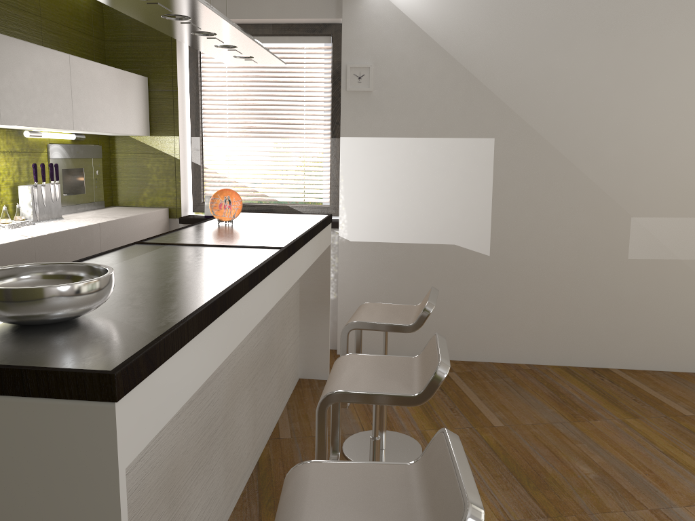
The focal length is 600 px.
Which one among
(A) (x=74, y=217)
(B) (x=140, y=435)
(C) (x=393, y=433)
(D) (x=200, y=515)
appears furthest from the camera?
(A) (x=74, y=217)

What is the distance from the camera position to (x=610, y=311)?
436cm

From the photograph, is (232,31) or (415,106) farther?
(415,106)

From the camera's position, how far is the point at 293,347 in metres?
3.88

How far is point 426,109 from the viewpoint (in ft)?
14.0

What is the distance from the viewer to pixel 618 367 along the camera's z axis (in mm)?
4430

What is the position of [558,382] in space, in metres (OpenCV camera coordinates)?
(1.45, 0.84, 4.13)

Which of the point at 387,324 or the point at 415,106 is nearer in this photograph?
the point at 387,324

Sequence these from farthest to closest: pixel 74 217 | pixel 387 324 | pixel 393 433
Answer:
pixel 74 217 → pixel 393 433 → pixel 387 324

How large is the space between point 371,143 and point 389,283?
3.40ft

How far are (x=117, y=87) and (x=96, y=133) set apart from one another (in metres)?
0.34

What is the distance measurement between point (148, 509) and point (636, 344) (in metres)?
3.78

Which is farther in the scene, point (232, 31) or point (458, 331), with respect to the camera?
point (458, 331)

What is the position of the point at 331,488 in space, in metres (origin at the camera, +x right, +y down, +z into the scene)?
(-0.04, 0.54, 1.42)

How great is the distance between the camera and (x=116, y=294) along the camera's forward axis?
1.64 metres

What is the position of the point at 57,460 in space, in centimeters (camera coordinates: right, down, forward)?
(-53, 36, 110)

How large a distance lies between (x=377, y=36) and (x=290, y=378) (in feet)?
7.91

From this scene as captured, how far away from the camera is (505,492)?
2.76 meters

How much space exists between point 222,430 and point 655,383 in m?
3.16

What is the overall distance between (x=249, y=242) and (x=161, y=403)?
143 centimetres

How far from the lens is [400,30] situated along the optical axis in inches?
165

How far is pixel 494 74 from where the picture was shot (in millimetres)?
4172

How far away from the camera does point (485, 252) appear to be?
439cm
